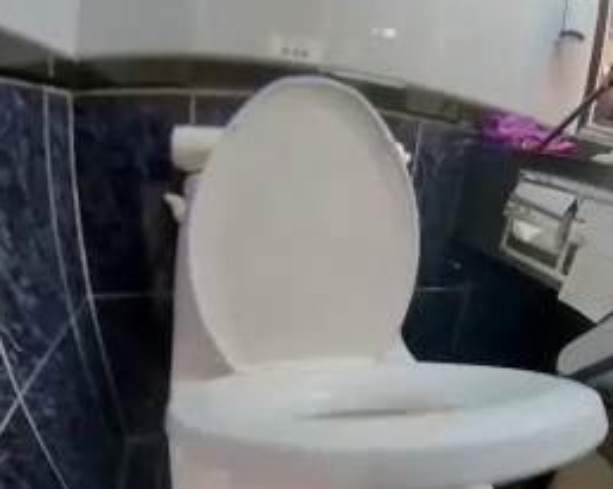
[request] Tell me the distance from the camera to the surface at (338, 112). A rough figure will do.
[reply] Looks like 0.55 m.
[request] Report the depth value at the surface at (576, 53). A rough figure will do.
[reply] The depth is 0.76 m.
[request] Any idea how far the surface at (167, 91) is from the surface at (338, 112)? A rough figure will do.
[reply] 0.33 m
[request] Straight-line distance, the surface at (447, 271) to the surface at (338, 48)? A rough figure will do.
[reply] About 0.58 m.
